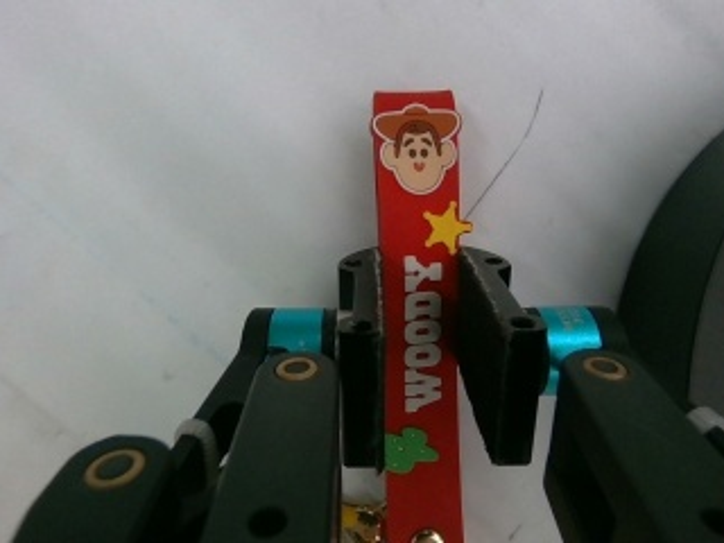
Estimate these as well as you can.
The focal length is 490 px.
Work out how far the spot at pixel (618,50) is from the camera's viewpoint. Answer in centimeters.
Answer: 11.1 centimeters
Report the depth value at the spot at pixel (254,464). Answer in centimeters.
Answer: 5.3 centimeters
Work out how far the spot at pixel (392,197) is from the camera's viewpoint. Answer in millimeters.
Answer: 88 millimeters
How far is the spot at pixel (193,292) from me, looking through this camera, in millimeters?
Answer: 114 millimeters
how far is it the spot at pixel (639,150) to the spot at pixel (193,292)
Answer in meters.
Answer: 0.107 meters
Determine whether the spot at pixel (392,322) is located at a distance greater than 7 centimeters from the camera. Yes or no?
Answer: Yes
